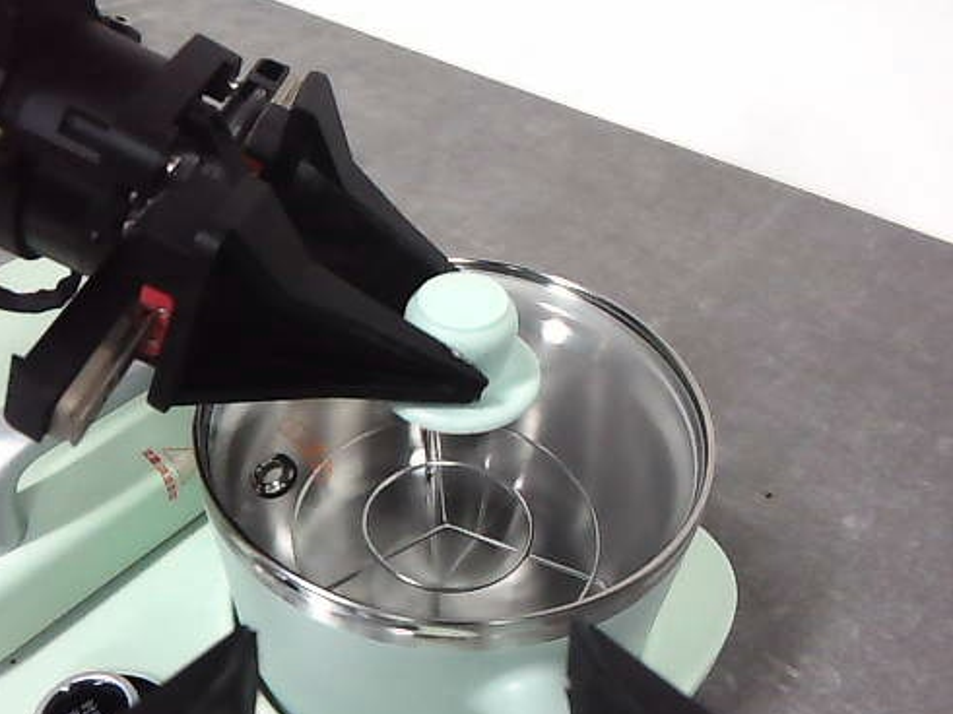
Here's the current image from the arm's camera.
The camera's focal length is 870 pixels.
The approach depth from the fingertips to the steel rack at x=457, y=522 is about 161 mm.
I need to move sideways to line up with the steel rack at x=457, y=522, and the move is 15 mm to the right.
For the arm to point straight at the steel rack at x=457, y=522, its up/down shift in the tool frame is 59 mm down.
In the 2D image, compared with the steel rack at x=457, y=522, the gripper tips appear lower.
